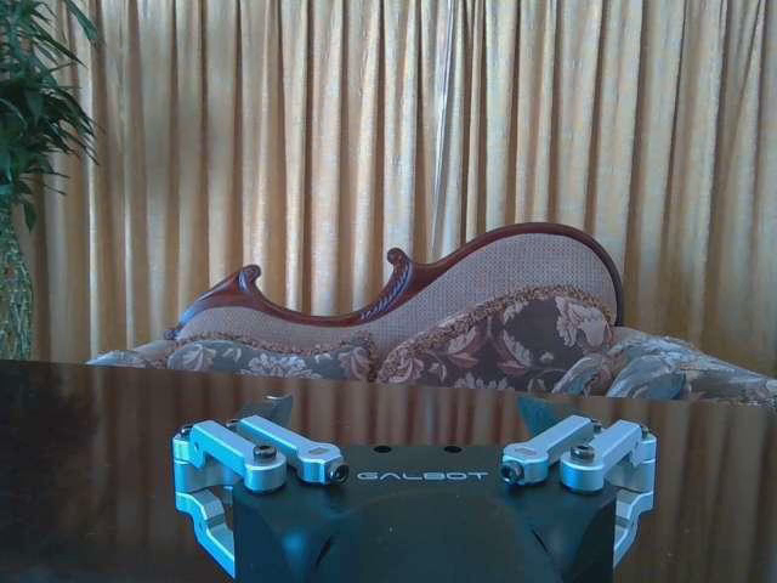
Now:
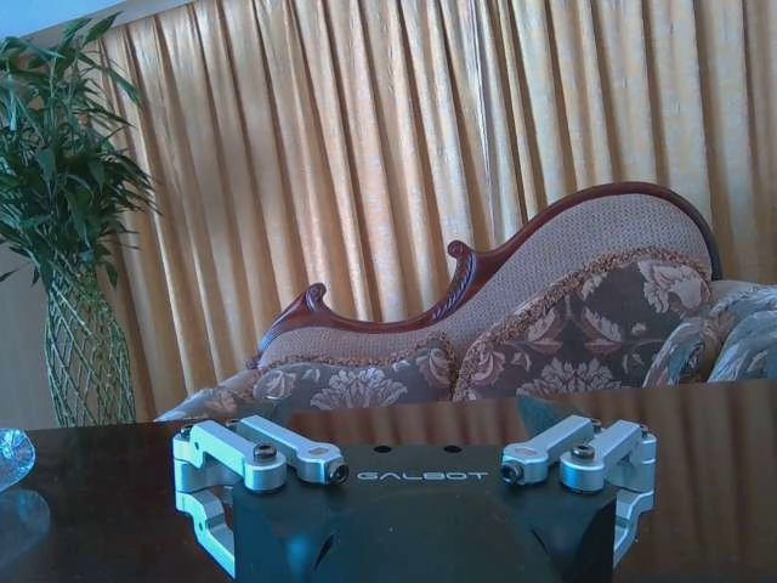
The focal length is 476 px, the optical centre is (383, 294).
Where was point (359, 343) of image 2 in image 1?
[285, 330]
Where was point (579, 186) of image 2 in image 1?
[517, 220]
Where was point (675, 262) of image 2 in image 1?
[587, 303]
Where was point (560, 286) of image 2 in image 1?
[485, 306]
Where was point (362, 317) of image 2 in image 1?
[291, 306]
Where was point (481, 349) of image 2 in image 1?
[403, 354]
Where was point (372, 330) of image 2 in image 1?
[300, 320]
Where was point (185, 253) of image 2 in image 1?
[116, 209]
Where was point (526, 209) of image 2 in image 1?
[465, 232]
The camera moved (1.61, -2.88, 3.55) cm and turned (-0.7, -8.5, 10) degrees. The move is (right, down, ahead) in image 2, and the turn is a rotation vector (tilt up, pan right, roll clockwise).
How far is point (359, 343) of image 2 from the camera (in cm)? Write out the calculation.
Match in image 1: (285, 330)
Lens distortion: small
With the camera's turn undone = (285, 330) rotated by (0.7, 8.5, -10) degrees = (364, 334)
Shift in y = 334 - 343 = -9 px, too small to triangulate
Estimated depth: about 174.3 cm
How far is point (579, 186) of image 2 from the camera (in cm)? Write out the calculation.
Match in image 1: (517, 220)
Lens distortion: small
With the camera's turn undone = (517, 220) rotated by (0.7, 8.5, -10) degrees = (581, 180)
Shift in y = 180 - 186 = -6 px, too small to triangulate
Estimated depth: about 208.0 cm
